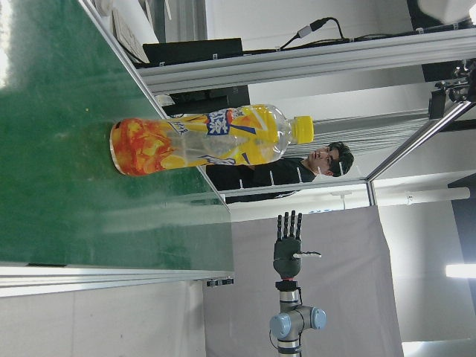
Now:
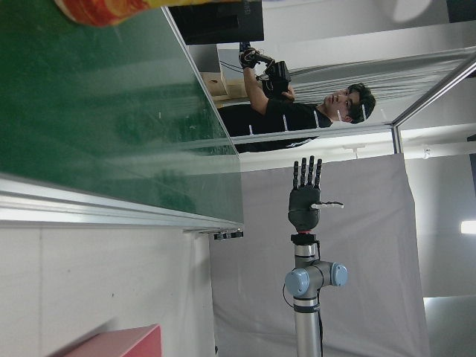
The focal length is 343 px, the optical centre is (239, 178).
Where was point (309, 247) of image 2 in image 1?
[292, 293]
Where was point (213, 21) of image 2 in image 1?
[207, 100]
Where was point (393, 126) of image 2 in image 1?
[367, 181]
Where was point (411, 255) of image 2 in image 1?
[388, 299]
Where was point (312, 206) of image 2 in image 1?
[294, 255]
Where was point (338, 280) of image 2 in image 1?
[317, 323]
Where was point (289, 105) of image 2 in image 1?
[276, 162]
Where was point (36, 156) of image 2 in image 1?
[112, 255]
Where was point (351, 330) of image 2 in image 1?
out of view
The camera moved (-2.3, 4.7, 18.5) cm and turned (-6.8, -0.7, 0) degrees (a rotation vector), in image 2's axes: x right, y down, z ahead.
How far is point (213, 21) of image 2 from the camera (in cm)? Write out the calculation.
In image 1: (207, 100)
Lens distortion: small
Corrected for the turn = (207, 100) rotated by (6.8, 0.7, 0) degrees = (210, 56)
Shift in y = 56 - 21 = 35 px
Pixels from centre = 56 - 178 = -122 px
Depth = (focal length * move down - pixels from centre * move ahead) / shift = (343 * 4.7 - (-122) * 18.5) / 35 = (1612.1 - (-2257)) / 35 = 3869.1 / 35 = 110.5 cm
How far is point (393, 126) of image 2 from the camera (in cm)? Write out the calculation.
In image 1: (367, 181)
Lens distortion: small
Corrected for the turn = (367, 181) rotated by (6.8, 0.7, 0) degrees = (373, 140)
Shift in x = 373 - 393 = -20 px
Pixels from centre = 373 - 239 = 134 px
Depth = (focal length * move right - pixels from centre * move ahead) / shift = (343 * (-2.3) - 134 * 18.5) / (-20) = (-788.9 - 2479) / (-20) = -3267.9 / (-20) = 163.4 cm
